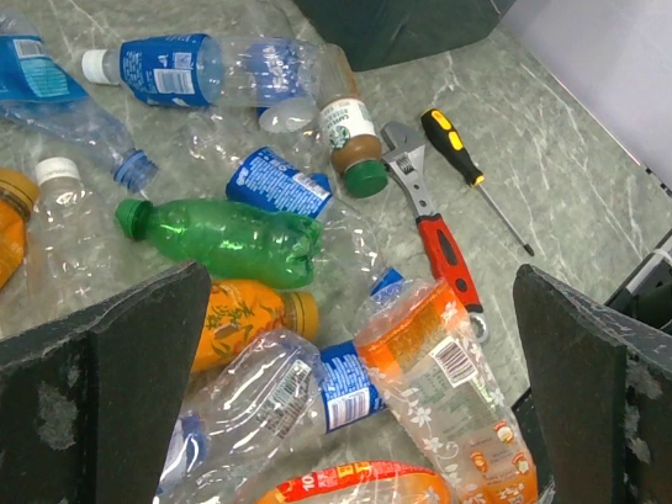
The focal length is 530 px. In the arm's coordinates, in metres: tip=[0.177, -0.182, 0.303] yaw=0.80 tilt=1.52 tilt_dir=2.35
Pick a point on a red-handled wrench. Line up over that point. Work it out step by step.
Red-handled wrench: pixel (439, 245)
Where the gripper would land: (232, 444)
Offset right in the picture ≈ 0.171 m
Offset up in the picture ≈ 0.207 m
Picture right, in the arm's axes = (cos(yaw), sin(yaw)) = (cos(0.80), sin(0.80)) = (0.697, 0.717)
Picture up, in the arm's axes = (-sin(yaw), cos(yaw)) = (-0.717, 0.697)
Move = offset right × picture right + offset up × picture up = 0.171 × (0.697, 0.717) + 0.207 × (-0.717, 0.697) = (-0.029, 0.267) m
Target = tip + move = (0.177, -0.182) + (-0.029, 0.267) = (0.148, 0.085) m
Length of the move = √((-0.029)² + 0.267²) = 0.269 m
Already lined up (within 0.02 m)? 0.269 ≥ 0.02, so no
